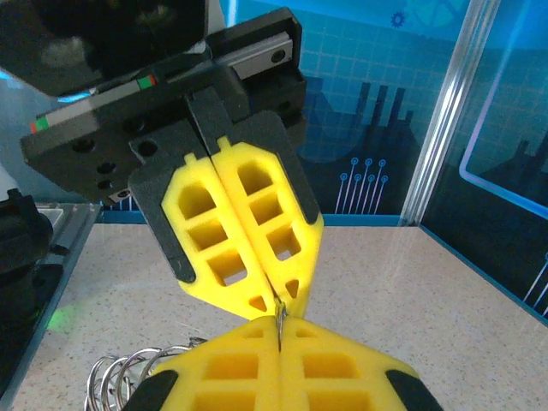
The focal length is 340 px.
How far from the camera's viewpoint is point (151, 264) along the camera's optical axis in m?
0.521

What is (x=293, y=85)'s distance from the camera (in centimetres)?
13.9

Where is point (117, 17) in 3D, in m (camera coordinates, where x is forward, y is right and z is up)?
(0.071, -0.034, 0.041)

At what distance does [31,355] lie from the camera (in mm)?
347

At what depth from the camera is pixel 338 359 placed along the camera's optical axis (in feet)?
0.234

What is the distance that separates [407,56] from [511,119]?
0.777 ft

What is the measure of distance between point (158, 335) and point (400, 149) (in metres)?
0.649

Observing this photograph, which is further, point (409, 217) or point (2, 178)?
point (409, 217)

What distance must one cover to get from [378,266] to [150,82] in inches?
22.45

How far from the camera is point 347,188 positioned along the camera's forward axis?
798mm

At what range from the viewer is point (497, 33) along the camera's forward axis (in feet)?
2.167

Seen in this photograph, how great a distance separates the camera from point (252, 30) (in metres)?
0.119

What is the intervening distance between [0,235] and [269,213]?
0.324 meters

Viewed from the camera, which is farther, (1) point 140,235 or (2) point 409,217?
(2) point 409,217

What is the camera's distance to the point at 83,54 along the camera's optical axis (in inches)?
3.10

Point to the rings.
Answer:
(124,377)

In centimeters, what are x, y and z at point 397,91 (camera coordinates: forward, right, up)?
(72.3, 26.5, 25.5)

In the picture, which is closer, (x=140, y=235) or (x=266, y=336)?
(x=266, y=336)
